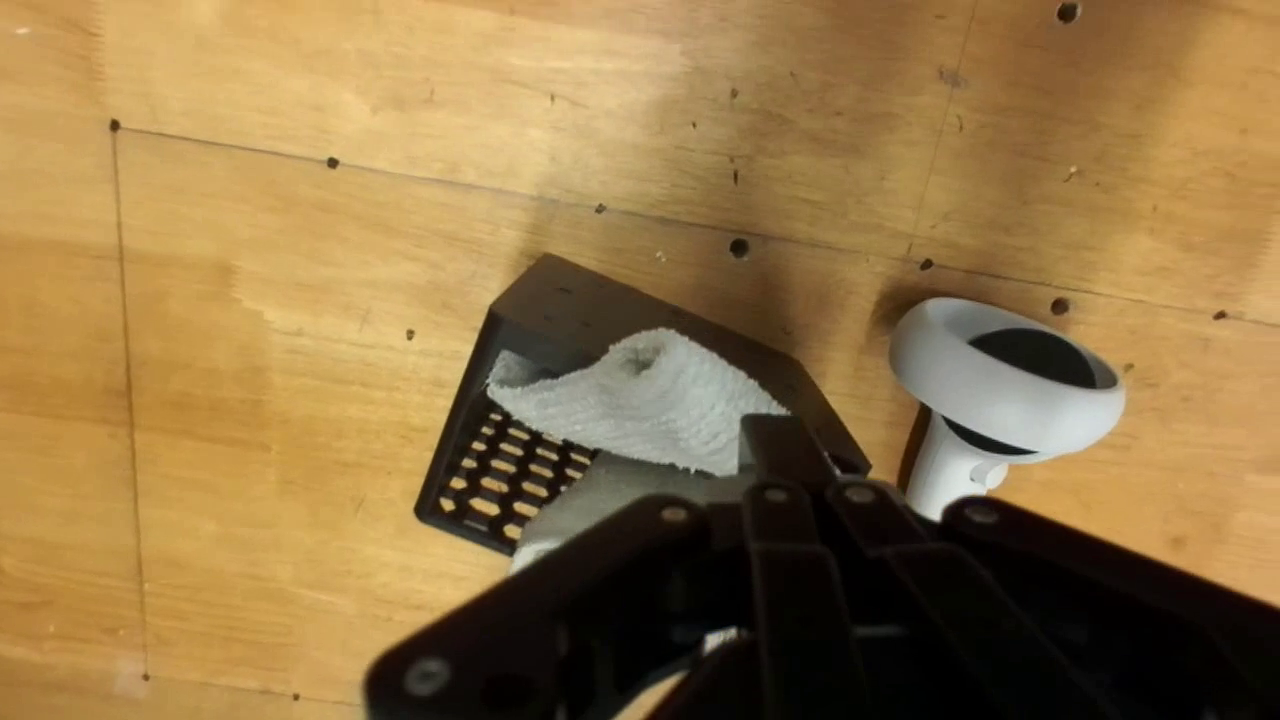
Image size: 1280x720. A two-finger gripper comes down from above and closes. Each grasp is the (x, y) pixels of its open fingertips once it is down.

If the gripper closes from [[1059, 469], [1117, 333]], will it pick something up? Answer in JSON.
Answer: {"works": true}

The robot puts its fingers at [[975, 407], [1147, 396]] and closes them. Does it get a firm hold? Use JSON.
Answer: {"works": false, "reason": "finger_hits_object"}

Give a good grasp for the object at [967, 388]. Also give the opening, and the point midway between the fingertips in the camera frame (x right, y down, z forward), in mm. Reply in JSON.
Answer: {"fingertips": [[974, 466], [1062, 319]], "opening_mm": 71, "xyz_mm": [157, 13, 309]}

